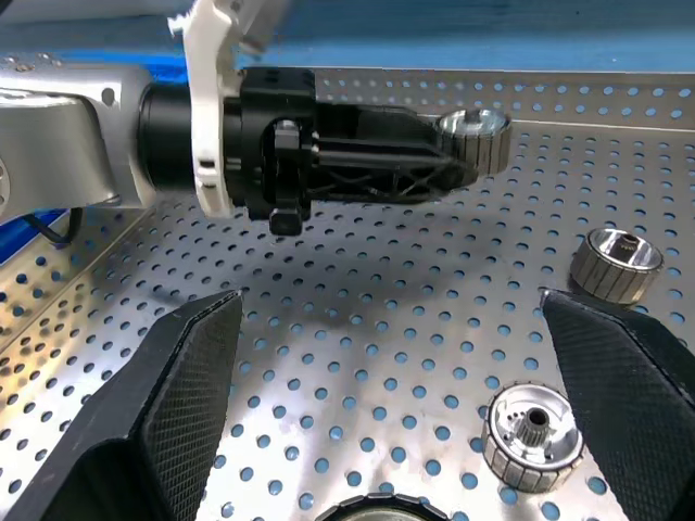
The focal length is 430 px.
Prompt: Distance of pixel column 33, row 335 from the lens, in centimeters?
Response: Looks like 25.8 centimeters.

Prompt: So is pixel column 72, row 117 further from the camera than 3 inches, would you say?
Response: Yes

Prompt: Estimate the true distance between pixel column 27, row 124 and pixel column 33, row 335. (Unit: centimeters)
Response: Roughly 16.1 centimeters.

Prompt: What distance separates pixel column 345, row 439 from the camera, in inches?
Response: Roughly 7.3 inches from the viewpoint.

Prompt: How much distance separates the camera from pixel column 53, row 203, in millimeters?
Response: The camera is 169 millimeters from pixel column 53, row 203.

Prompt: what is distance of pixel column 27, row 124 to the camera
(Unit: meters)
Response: The camera is 0.151 meters from pixel column 27, row 124.

